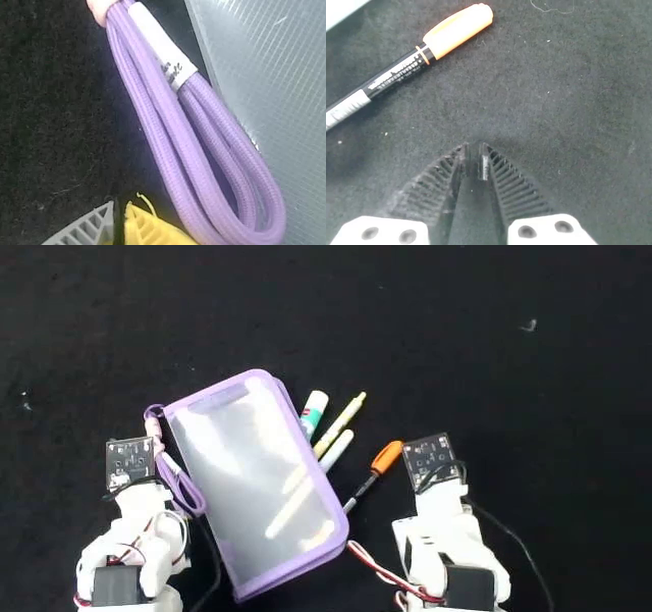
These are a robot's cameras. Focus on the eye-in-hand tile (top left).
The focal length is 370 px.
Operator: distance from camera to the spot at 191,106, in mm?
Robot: Roughly 129 mm from the viewpoint.
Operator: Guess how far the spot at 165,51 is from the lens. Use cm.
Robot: Close to 12.9 cm.
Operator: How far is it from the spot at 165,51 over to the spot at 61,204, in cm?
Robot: Looks like 6.6 cm.
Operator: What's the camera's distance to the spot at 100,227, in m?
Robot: Looks like 0.114 m.
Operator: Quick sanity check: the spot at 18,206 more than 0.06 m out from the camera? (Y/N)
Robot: Y
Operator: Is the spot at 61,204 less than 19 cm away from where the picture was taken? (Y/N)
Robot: Y
